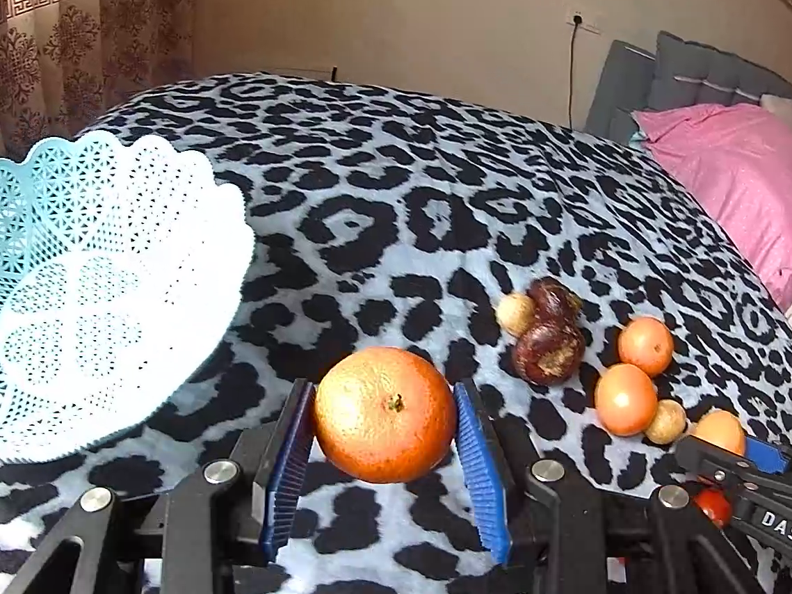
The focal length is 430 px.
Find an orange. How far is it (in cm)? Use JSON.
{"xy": [383, 410], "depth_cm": 10.1}
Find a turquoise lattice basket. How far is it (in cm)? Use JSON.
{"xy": [70, 284], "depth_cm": 20.4}
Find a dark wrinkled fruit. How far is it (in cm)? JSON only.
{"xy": [549, 350], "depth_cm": 21.4}
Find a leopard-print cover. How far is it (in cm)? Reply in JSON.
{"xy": [398, 212], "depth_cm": 31.2}
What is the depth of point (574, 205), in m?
0.378
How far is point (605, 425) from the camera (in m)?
0.205
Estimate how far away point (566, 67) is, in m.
1.474
